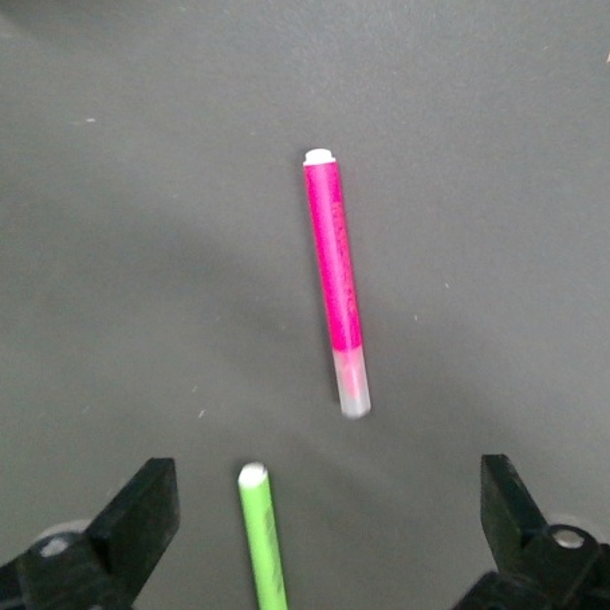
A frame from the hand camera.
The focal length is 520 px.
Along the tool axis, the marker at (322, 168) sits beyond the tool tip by 9 centimeters.
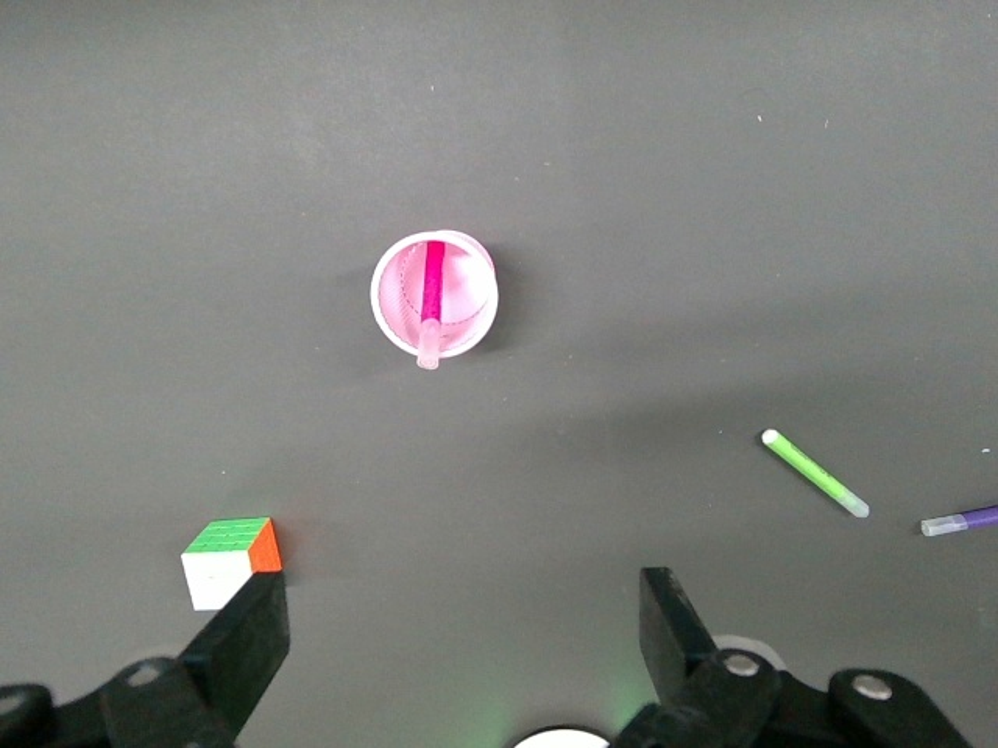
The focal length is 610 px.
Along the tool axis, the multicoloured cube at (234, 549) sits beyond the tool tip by 36 centimeters.
